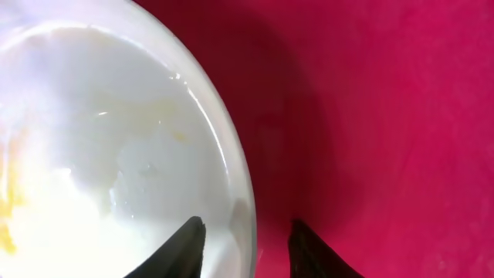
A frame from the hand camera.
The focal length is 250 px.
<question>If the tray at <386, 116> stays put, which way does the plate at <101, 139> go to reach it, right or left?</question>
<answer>right</answer>
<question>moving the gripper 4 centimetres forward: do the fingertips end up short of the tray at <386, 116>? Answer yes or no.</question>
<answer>No.</answer>
